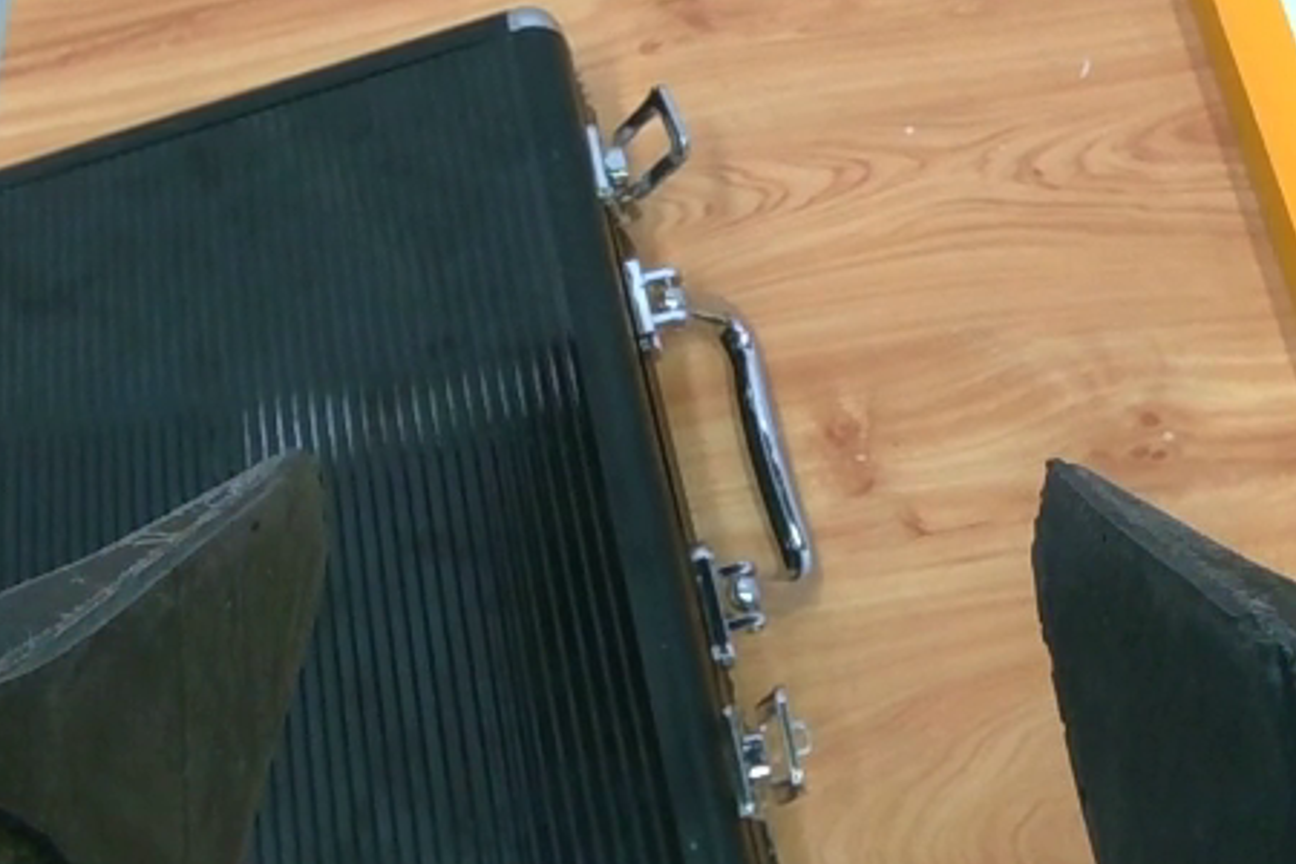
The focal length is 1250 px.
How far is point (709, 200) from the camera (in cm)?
43.3
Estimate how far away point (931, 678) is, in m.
0.358
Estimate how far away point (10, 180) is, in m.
0.404
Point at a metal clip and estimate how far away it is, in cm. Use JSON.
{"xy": [776, 747], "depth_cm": 30.6}
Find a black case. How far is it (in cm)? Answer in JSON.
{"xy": [318, 272], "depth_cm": 36.9}
